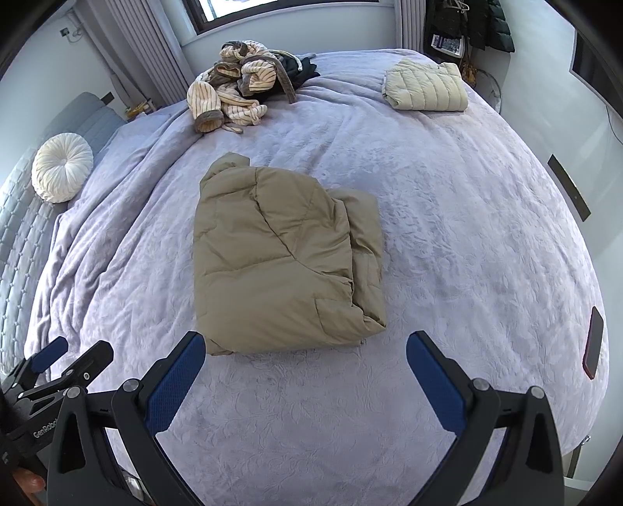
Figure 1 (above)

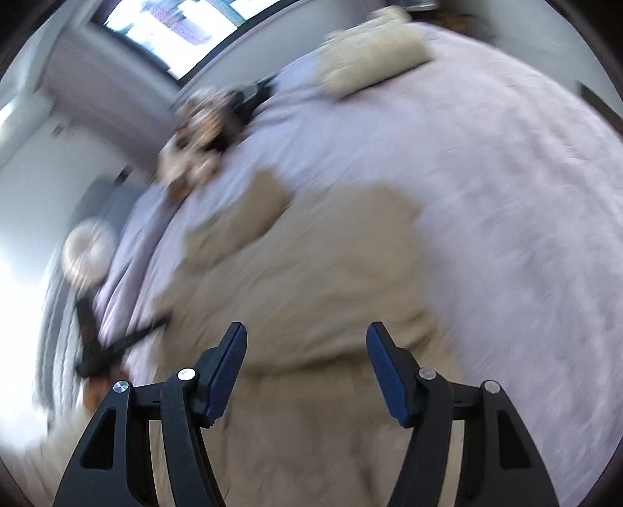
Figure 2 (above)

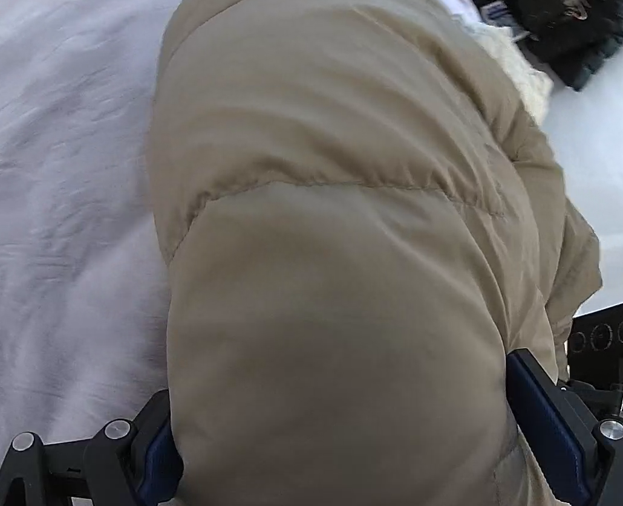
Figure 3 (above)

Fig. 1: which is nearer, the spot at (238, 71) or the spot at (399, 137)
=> spot at (399, 137)
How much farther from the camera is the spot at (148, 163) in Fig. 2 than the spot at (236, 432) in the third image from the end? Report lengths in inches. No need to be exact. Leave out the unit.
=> 56
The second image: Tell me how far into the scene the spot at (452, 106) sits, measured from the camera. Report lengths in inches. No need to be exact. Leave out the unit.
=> 10
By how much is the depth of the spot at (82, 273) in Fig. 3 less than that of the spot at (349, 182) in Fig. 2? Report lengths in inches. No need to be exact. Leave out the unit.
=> 6
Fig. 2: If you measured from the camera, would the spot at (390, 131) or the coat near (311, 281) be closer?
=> coat near (311, 281)
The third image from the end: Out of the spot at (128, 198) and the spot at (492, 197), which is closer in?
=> spot at (492, 197)
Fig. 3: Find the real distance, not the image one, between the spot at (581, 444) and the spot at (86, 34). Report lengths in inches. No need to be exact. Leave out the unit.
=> 12
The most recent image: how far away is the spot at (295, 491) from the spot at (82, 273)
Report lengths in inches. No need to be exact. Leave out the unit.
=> 5
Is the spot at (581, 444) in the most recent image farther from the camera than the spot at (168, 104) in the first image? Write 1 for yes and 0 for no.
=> 0
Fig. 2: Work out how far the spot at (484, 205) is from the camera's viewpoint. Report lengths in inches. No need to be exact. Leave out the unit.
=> 7
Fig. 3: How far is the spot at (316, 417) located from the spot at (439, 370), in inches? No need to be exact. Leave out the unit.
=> 1
